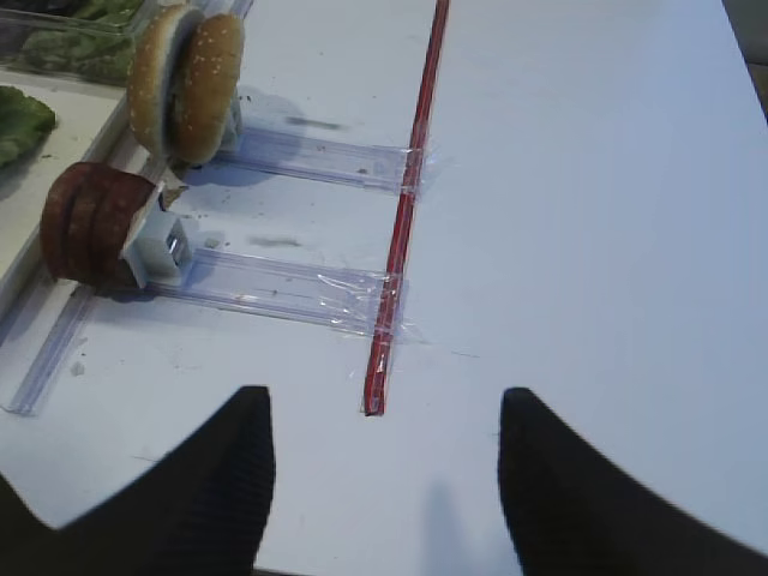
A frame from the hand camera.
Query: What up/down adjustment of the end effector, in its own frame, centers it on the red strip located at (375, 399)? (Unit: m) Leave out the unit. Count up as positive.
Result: -0.099
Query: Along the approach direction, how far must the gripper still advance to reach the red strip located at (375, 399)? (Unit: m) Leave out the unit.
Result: 0.158
